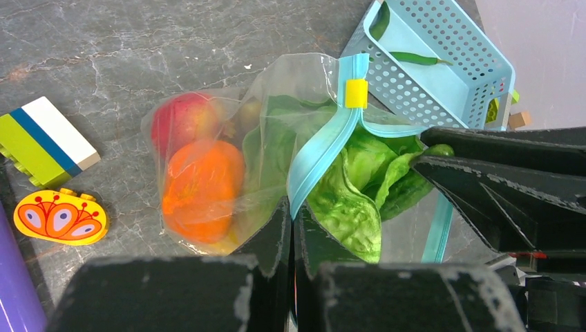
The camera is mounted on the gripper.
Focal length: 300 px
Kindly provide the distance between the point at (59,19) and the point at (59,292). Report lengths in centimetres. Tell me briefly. distance from the point at (59,19) to the point at (59,292) is roughly 26.7 cm
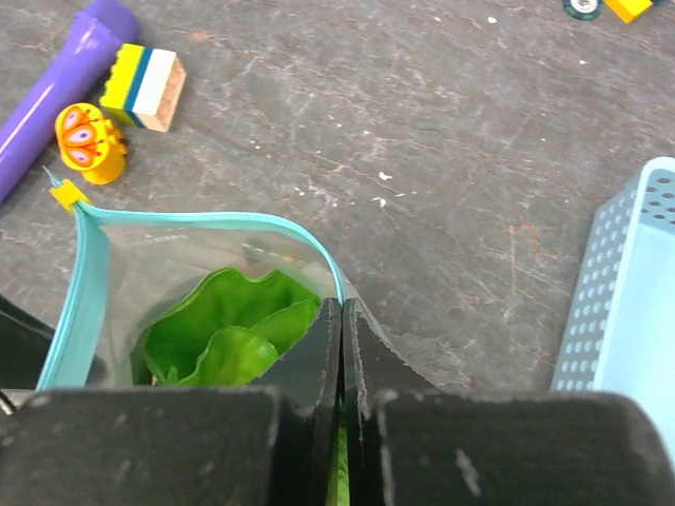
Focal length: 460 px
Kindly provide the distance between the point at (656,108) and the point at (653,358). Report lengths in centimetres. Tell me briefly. distance from the point at (656,108) to the point at (653,358) is roughly 23.9 cm
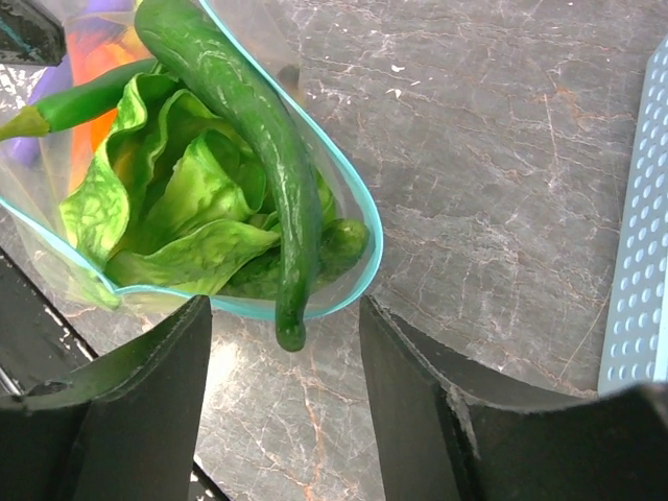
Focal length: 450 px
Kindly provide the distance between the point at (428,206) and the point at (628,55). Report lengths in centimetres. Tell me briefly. distance from the point at (428,206) to the point at (628,55) is roughly 20.4 cm
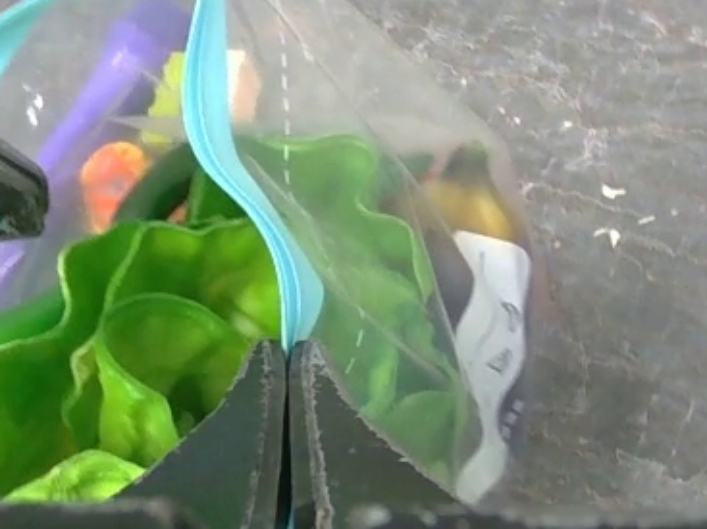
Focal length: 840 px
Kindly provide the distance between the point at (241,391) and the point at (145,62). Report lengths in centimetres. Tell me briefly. distance from the point at (241,391) to the point at (145,62) is roughly 10.9 cm
